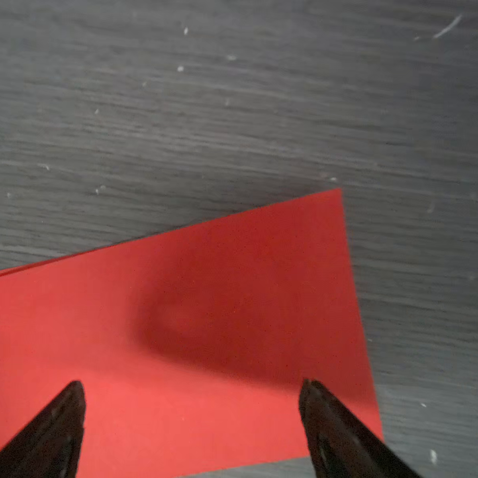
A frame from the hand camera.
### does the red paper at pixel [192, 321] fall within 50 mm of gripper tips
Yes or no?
yes

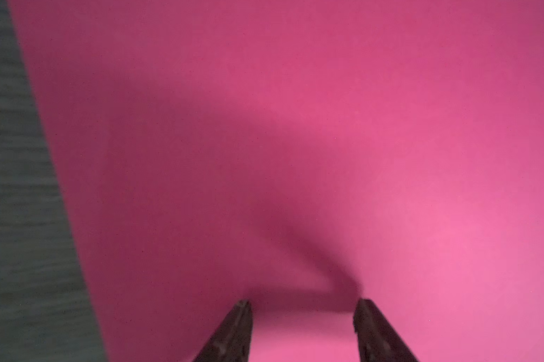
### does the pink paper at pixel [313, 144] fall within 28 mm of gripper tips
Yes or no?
no

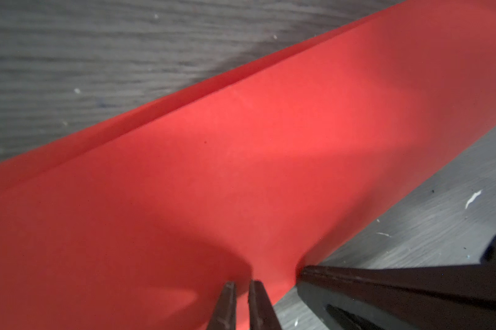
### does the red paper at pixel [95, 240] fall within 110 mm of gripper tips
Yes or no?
yes

